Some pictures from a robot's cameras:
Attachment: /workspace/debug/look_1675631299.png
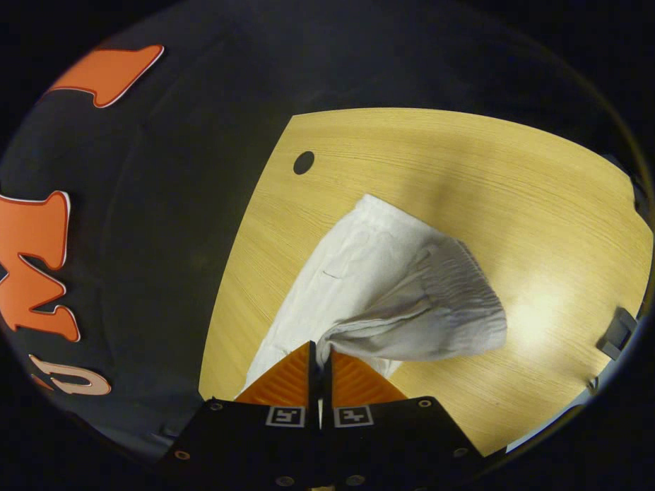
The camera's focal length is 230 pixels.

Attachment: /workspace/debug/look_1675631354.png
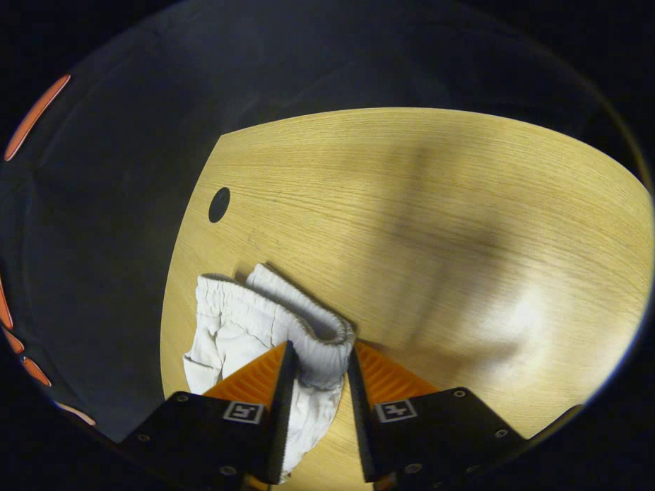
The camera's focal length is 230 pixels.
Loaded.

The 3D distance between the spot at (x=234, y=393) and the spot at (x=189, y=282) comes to 29.2 cm.
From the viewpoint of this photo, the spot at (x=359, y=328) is 15.0 cm away.
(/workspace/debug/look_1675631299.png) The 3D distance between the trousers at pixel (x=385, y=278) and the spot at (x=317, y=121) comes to 40.3 cm.
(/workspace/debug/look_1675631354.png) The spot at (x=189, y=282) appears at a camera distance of 30.6 cm.
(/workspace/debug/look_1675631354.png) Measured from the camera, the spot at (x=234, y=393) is 7.5 cm away.
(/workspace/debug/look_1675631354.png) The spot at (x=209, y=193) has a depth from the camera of 34.0 cm.
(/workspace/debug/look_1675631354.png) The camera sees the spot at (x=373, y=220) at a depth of 16.7 cm.
